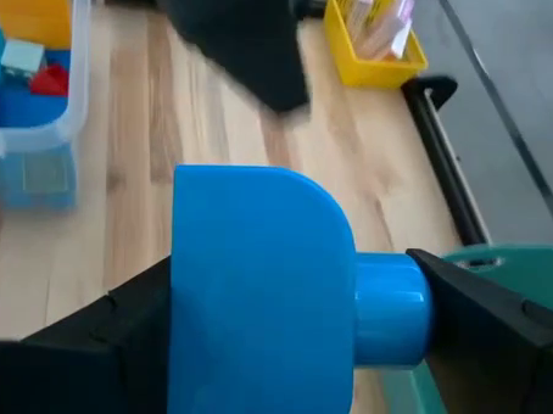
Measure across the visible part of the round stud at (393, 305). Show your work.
Physical size ≈ 2.5 cm
Opposite edges: (392, 365), (394, 253)
Size in pixels = √((394 - 392)² + (365 - 253)²) = 112 px
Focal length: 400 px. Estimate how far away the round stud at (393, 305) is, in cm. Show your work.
Depth = focal length · physical size / size in pixels = 400 · 2.5 / 112 = 8.9 cm
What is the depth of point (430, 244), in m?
0.466
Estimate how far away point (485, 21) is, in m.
2.519
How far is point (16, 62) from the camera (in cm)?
38.0
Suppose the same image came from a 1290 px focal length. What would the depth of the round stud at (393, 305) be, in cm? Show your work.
Depth = focal length · physical size / size in pixels = 1290 · 2.5 / 112 = 28.8 cm
